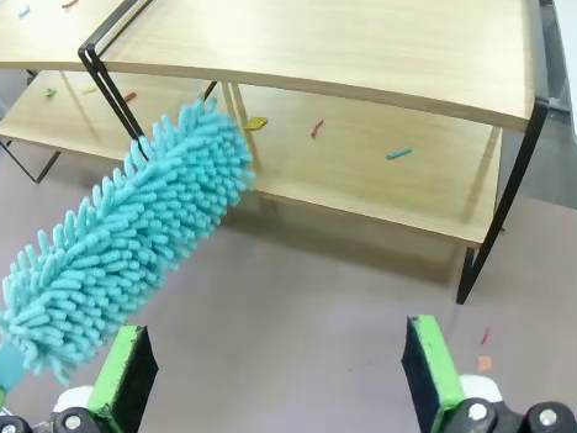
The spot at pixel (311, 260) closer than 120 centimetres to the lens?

yes

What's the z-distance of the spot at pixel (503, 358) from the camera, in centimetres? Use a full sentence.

The camera is separated from the spot at pixel (503, 358) by 50.8 centimetres.

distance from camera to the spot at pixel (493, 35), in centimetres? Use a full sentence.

From the viewpoint of this photo, the spot at pixel (493, 35) is 32.9 centimetres away.

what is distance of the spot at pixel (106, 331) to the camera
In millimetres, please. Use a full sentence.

The spot at pixel (106, 331) lies at roughly 331 millimetres from the camera.

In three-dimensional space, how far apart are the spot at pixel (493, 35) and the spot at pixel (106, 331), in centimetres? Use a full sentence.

The distance separating the spot at pixel (493, 35) and the spot at pixel (106, 331) is roughly 40.3 centimetres.

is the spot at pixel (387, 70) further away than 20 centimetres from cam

yes

